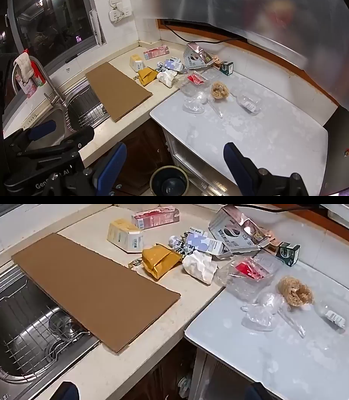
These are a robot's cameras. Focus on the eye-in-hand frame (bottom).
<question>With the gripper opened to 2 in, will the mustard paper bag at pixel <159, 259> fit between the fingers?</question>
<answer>no</answer>
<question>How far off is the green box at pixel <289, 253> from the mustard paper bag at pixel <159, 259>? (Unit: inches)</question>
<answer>12.5 in</answer>
